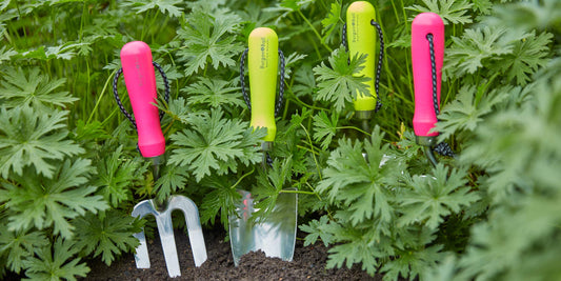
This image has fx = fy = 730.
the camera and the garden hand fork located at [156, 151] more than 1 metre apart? No.
